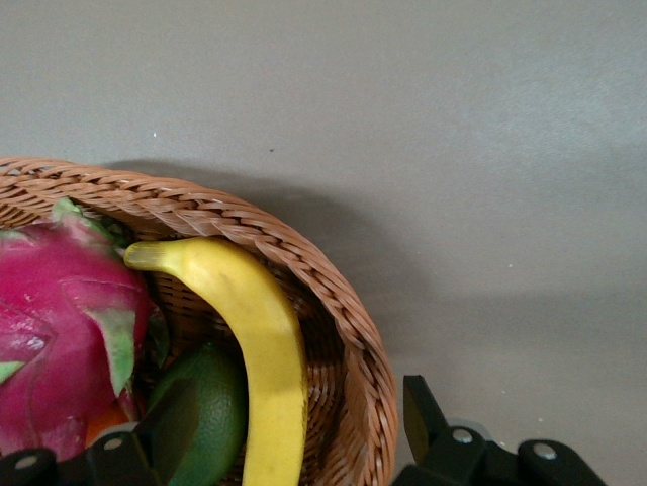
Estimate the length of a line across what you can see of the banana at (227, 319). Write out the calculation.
True span: about 14.3 cm
Edges: (185, 239), (302, 461)
Apparent span = sqrt((302 - 185)^2 + (461 - 239)^2) = 251 px
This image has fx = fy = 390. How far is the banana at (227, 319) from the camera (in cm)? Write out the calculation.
Depth = focal length * true span / apparent span = 390 * 14.3 / 251 = 22.2 cm
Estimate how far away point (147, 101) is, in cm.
26.2
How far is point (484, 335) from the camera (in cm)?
24.9
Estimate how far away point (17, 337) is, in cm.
17.4
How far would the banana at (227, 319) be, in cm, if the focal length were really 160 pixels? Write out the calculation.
Depth = focal length * true span / apparent span = 160 * 14.3 / 251 = 9.1 cm
